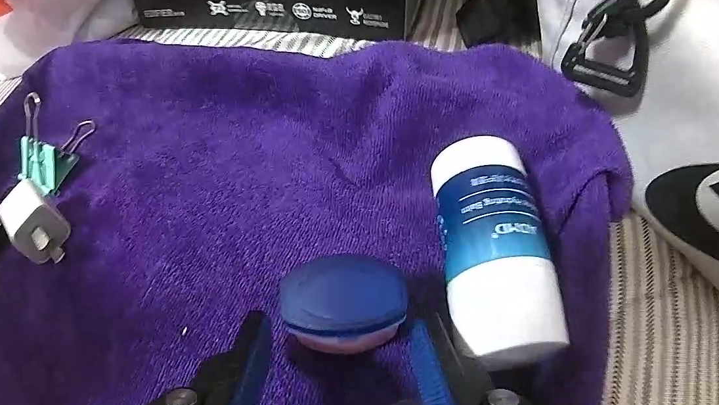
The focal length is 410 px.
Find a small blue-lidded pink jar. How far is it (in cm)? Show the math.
Location: (344, 308)
Endpoints: (278, 304), (408, 304)
Span in the image = 408 - 278 = 130 px
Real span: about 3.6 cm
Distance = focal length * real span / span in the image = 410 * 3.6 / 130 = 11.4 cm
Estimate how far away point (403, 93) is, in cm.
15.7
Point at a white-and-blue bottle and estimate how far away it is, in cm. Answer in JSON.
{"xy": [491, 251], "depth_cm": 11.1}
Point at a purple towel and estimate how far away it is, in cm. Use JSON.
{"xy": [267, 166], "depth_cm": 17.6}
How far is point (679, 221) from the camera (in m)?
0.124
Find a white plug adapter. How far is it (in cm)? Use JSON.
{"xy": [35, 223], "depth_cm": 14.4}
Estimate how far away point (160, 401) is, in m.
0.073
